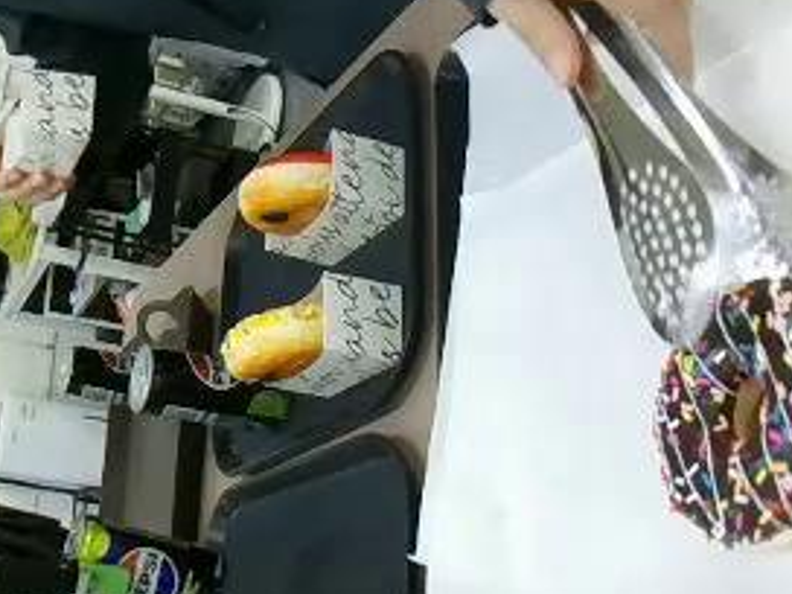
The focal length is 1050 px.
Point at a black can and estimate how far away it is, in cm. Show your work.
Location: (187, 388)
Endpoints: (128, 376), (289, 405)
Size in the image = sqrt((289 - 128)**2 + (405 - 376)**2) = 164 px
Actual size ~ 12.1 cm
Distance = focal length * actual size / size in the image = 1050 * 12.1 / 164 = 77.5 cm
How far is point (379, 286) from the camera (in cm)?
65.7
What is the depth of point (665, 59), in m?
0.358
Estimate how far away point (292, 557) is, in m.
0.733
